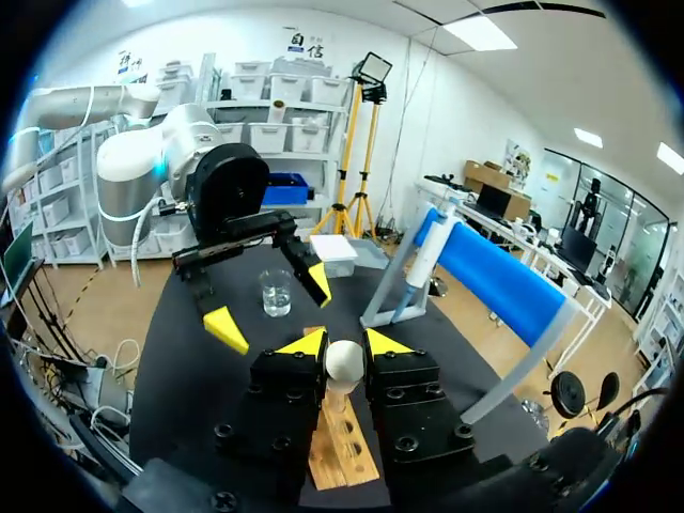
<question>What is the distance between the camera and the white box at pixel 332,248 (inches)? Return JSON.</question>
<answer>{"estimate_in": 24.0}</answer>
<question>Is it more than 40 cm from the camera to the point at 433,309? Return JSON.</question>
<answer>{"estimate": true}</answer>
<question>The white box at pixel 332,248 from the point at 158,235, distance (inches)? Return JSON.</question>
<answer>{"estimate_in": 69.0}</answer>
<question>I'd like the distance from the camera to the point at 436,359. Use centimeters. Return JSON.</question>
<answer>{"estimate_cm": 39.2}</answer>
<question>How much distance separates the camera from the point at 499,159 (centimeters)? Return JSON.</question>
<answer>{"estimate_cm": 309.6}</answer>
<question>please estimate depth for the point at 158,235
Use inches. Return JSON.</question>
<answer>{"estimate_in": 55.8}</answer>
